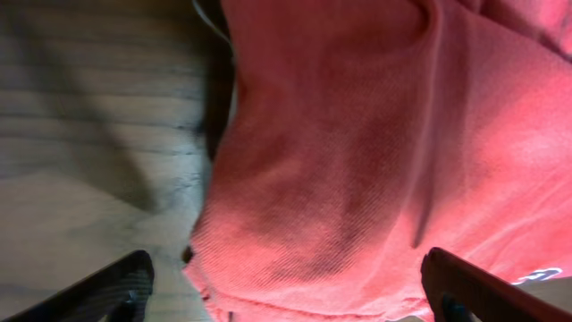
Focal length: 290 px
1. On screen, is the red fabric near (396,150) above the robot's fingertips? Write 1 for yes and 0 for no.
1
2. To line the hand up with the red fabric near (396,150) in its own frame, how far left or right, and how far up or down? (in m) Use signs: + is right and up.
(0.032, 0.038)
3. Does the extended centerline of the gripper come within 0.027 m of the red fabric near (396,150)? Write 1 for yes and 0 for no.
0
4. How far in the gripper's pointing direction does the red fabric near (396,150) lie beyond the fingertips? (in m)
0.006
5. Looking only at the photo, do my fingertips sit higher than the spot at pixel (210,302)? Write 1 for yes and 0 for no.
1
